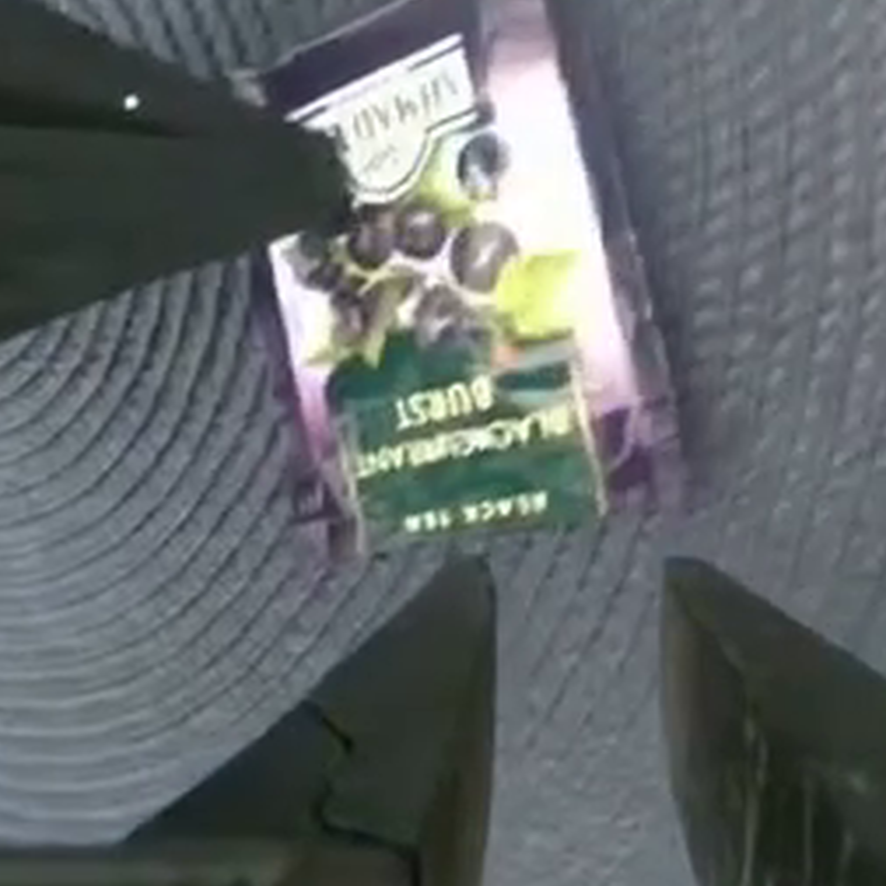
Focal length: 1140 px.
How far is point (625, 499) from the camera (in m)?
0.152
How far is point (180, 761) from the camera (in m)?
0.195
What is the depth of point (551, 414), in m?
0.154
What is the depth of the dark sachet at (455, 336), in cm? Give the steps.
Actual size: about 7.5 cm
Edge pixels: (376, 16), (503, 525)
Size in pixels = sqrt((503 - 376)^2 + (525 - 16)^2) = 525 px
Distance = focal length * actual size / size in pixels = 1140 * 7.5 / 525 = 16.3 cm
